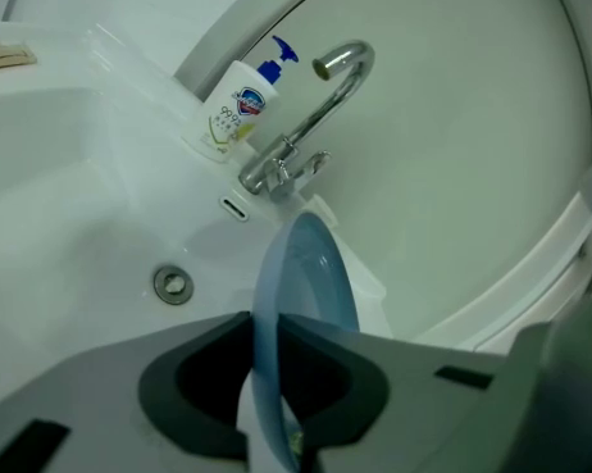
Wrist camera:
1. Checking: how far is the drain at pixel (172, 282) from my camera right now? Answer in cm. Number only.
25.3
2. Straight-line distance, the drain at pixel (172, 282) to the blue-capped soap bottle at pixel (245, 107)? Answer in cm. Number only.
27.8
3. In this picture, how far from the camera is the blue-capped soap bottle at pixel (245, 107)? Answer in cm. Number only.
21.9
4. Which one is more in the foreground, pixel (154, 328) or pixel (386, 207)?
pixel (154, 328)
